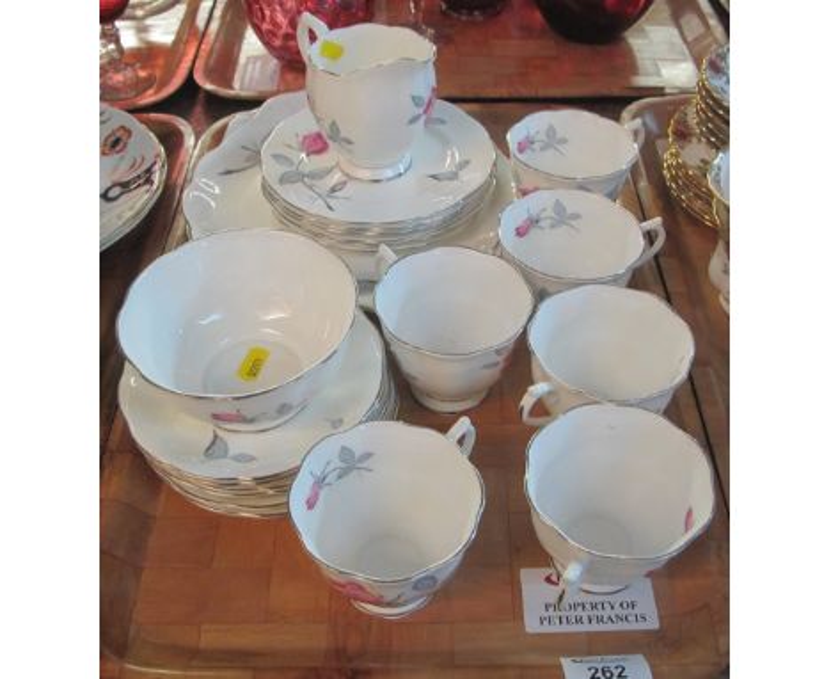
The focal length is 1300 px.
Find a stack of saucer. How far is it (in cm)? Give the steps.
Location: (254, 452)
Edges: (151, 466), (393, 391)
Span in pixels = sqrt((393 - 151)^2 + (466 - 391)^2) = 253 px
Real span: about 11.7 cm
Distance from the camera = focal length * real span / span in pixels = 1300 * 11.7 / 253 = 60.1 cm
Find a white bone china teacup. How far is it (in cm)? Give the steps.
Location: (389, 511)
Edges: (334, 587), (462, 418)
Span in pixels = sqrt((462 - 334)^2 + (587 - 418)^2) = 212 px
Real span: about 9.6 cm
Distance from the camera = focal length * real span / span in pixels = 1300 * 9.6 / 212 = 58.9 cm
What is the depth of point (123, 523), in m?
0.608
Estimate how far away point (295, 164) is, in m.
0.708
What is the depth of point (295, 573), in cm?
59.1
